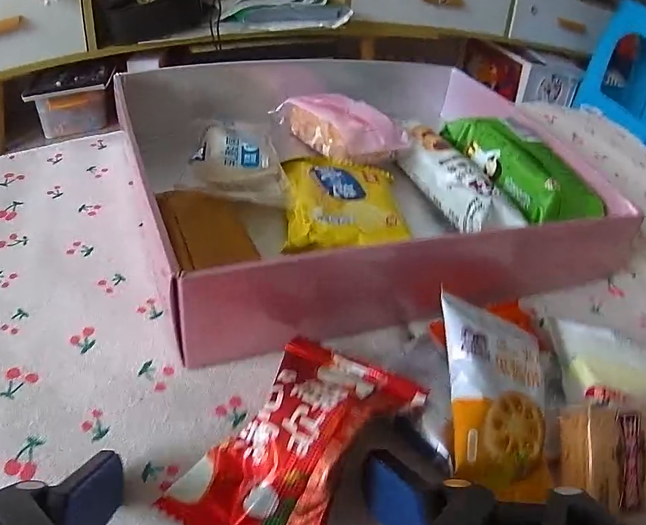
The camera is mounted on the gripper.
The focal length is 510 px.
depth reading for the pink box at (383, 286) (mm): 185
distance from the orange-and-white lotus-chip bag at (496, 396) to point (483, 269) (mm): 67
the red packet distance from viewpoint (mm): 132
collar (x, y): Not in frame.
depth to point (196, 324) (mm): 160
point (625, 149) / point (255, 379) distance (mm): 428
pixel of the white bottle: Not in the image.
